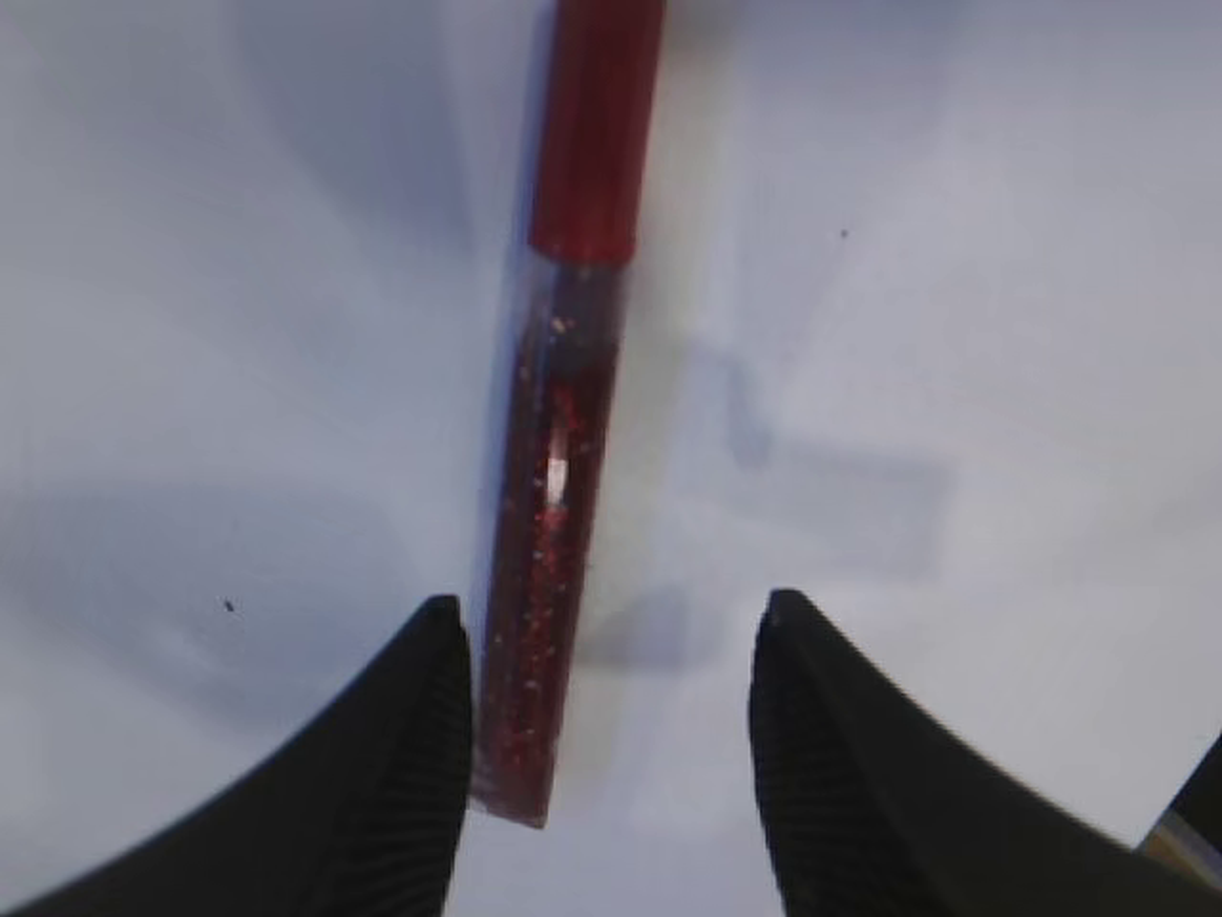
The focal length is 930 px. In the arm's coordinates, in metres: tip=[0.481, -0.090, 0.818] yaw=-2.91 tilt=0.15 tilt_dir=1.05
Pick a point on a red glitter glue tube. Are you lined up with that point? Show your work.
Red glitter glue tube: at (608, 39)
Going straight down, the gripper lands at: (621, 493)
Gap right in the image: about -0.003 m
Gap up in the image: about 0.066 m
Image right, in the arm's axes = (cos(yaw), sin(yaw)) = (cos(-2.91), sin(-2.91)) = (-0.973, -0.230)
Image up, in the arm's axes = (-sin(yaw), cos(yaw)) = (0.230, -0.973)
Move = gap right * image right + gap up * image up = -0.003 * (-0.973, -0.230) + 0.066 * (0.230, -0.973) = (0.018, -0.064) m
New position = tip + move = (0.481, -0.090) + (0.018, -0.064) = (0.499, -0.154) m
Distance to move = sqrt(0.018^2 + (-0.064)^2) = 0.066 m
Lined up (within 0.02 m)? 0.066 >= 0.02, so no
